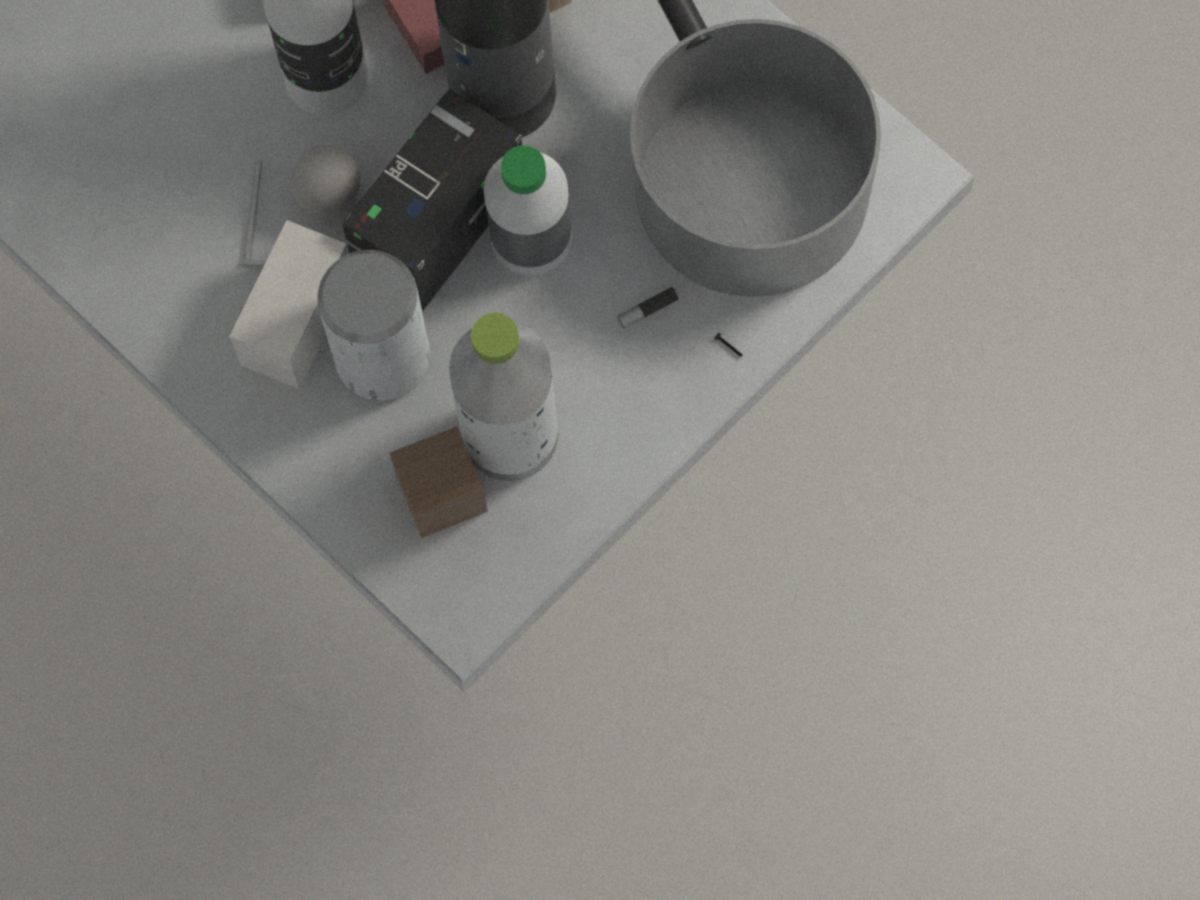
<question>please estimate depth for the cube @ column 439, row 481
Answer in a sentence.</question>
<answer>It's roughly 2.15 meters from the lens.</answer>
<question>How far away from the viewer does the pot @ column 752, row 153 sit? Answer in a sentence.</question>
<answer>That's 2.27 meters.</answer>
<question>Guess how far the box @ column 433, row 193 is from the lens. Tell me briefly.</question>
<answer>Looks like 2.19 meters.</answer>
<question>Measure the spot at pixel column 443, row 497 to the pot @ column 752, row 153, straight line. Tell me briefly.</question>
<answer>roughly 0.34 meters</answer>
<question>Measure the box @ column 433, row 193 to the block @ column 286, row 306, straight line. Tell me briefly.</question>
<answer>Best guess: 0.13 meters.</answer>
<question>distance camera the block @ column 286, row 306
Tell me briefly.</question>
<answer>About 2.18 meters.</answer>
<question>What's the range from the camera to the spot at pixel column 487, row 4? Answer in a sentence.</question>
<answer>It's 2.09 meters away.</answer>
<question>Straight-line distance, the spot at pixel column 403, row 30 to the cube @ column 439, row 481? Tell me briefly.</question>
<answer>Best guess: 0.35 meters.</answer>
